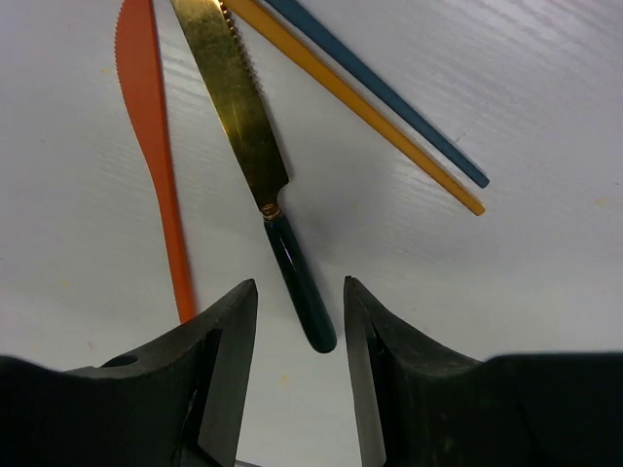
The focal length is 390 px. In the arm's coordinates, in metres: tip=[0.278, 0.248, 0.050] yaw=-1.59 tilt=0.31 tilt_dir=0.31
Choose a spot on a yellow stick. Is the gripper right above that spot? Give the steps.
Yellow stick: at (361, 102)
Going straight down, the gripper lands at: (305, 259)
Offset right in the image ≈ 0.020 m
Offset up in the image ≈ 0.066 m
Image right, in the arm's axes = (cos(yaw), sin(yaw)) = (cos(-1.59), sin(-1.59)) = (-0.019, -1.000)
Image up, in the arm's axes = (-sin(yaw), cos(yaw)) = (1.000, -0.019)
Move = offset right × image right + offset up × image up = 0.020 × (-0.019, -1.000) + 0.066 × (1.000, -0.019) = (0.066, -0.021) m
Target = tip + move = (0.278, 0.248) + (0.066, -0.021) = (0.344, 0.227) m
Length of the move = √(0.066² + (-0.021)²) = 0.069 m
Lined up (within 0.02 m)? 0.069 ≥ 0.02, so no
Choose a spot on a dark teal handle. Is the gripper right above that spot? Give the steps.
Dark teal handle: at (294, 257)
Going straight down, the gripper lands at: (305, 259)
Offset right in the image ≈ -0.004 m
Offset up in the image ≈ 0.002 m
Image right, in the arm's axes = (cos(yaw), sin(yaw)) = (cos(-1.59), sin(-1.59)) = (-0.019, -1.000)
Image up, in the arm's axes = (-sin(yaw), cos(yaw)) = (1.000, -0.019)
Move = offset right × image right + offset up × image up = -0.004 × (-0.019, -1.000) + 0.002 × (1.000, -0.019) = (0.002, 0.004) m
Target = tip + move = (0.278, 0.248) + (0.002, 0.004) = (0.280, 0.252) m
Length of the move = √(0.002² + 0.004²) = 0.004 m
Lined up (within 0.02 m)? 0.004 < 0.02, so yes
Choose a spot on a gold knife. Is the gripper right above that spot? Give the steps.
Gold knife: at (239, 117)
Going straight down, the gripper lands at: (305, 259)
Offset right in the image ≈ -0.021 m
Offset up in the image ≈ 0.061 m
Image right, in the arm's axes = (cos(yaw), sin(yaw)) = (cos(-1.59), sin(-1.59)) = (-0.019, -1.000)
Image up, in the arm's axes = (-sin(yaw), cos(yaw)) = (1.000, -0.019)
Move = offset right × image right + offset up × image up = -0.021 × (-0.019, -1.000) + 0.061 × (1.000, -0.019) = (0.061, 0.020) m
Target = tip + move = (0.278, 0.248) + (0.061, 0.020) = (0.339, 0.268) m
Length of the move = √(0.061² + 0.020²) = 0.064 m
Lined up (within 0.02 m)? 0.064 ≥ 0.02, so no
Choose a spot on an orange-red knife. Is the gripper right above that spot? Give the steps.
Orange-red knife: at (157, 157)
Going straight down, the gripper lands at: (305, 259)
Offset right in the image ≈ -0.056 m
Offset up in the image ≈ 0.044 m
Image right, in the arm's axes = (cos(yaw), sin(yaw)) = (cos(-1.59), sin(-1.59)) = (-0.019, -1.000)
Image up, in the arm's axes = (-sin(yaw), cos(yaw)) = (1.000, -0.019)
Move = offset right × image right + offset up × image up = -0.056 × (-0.019, -1.000) + 0.044 × (1.000, -0.019) = (0.045, 0.055) m
Target = tip + move = (0.278, 0.248) + (0.045, 0.055) = (0.323, 0.303) m
Length of the move = √(0.045² + 0.055²) = 0.071 m
Lined up (within 0.02 m)? 0.071 ≥ 0.02, so no
